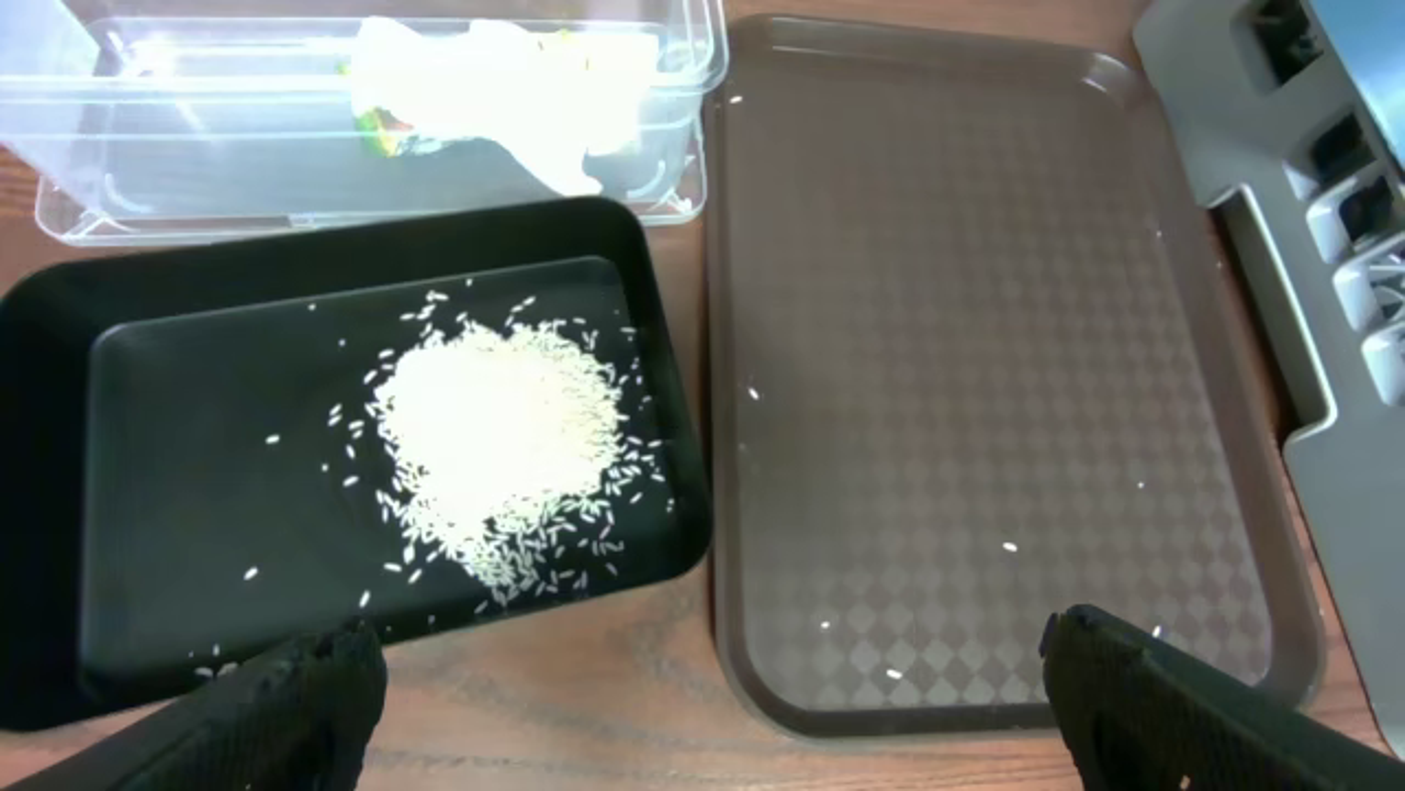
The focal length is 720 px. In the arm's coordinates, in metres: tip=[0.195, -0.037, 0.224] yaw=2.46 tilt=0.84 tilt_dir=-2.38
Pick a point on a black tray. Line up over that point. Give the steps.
Black tray: pixel (178, 359)
Where the gripper would land: (622, 669)
Offset right in the picture ≈ -0.215 m
Offset up in the picture ≈ 0.131 m
Picture right, in the arm's axes = (cos(yaw), sin(yaw)) = (cos(2.46), sin(2.46)) = (-0.777, 0.630)
Picture up, in the arm's axes = (-sin(yaw), cos(yaw)) = (-0.630, -0.777)
Move = offset right × picture right + offset up × picture up = -0.215 × (-0.777, 0.630) + 0.131 × (-0.630, -0.777) = (0.085, -0.237) m
Target = tip + move = (0.195, -0.037) + (0.085, -0.237) = (0.280, -0.274) m
Length of the move = √(0.085² + (-0.237)²) = 0.252 m
Lined up before the move (within 0.02 m)? 0.252 ≥ 0.02, so no
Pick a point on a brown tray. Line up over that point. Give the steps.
Brown tray: pixel (993, 462)
Where the gripper would land: (622, 669)
Offset right in the picture ≈ 0.184 m
Offset up in the picture ≈ 0.102 m
Picture right, in the arm's axes = (cos(yaw), sin(yaw)) = (cos(2.46), sin(2.46)) = (-0.777, 0.630)
Picture up, in the arm's axes = (-sin(yaw), cos(yaw)) = (-0.630, -0.777)
Move = offset right × picture right + offset up × picture up = 0.184 × (-0.777, 0.630) + 0.102 × (-0.630, -0.777) = (-0.207, 0.037) m
Target = tip + move = (0.195, -0.037) + (-0.207, 0.037) = (-0.012, 0.000) m
Length of the move = √((-0.207)² + 0.037²) = 0.210 m
Lined up before the move (within 0.02 m)? 0.210 ≥ 0.02, so no
